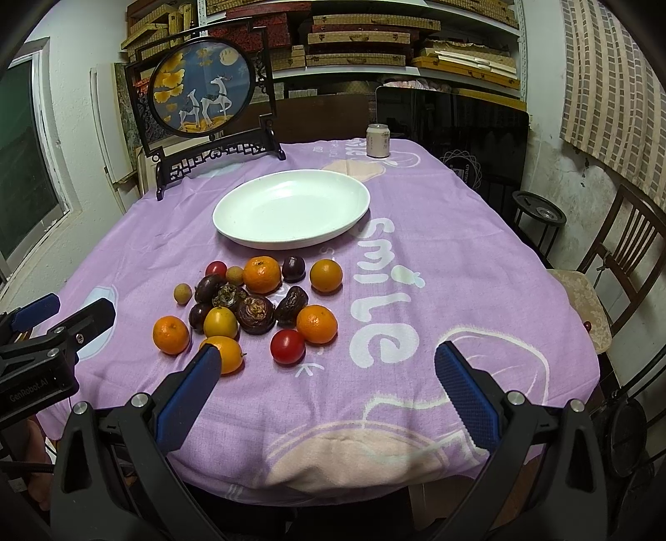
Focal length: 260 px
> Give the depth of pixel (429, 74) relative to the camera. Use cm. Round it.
102 cm
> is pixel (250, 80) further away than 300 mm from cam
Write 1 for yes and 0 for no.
1
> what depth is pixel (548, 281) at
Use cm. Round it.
25 cm
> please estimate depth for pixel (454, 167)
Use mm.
1248 mm
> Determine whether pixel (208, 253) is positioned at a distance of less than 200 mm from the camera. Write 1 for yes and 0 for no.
0
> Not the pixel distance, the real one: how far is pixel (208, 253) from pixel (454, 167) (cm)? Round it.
138 cm
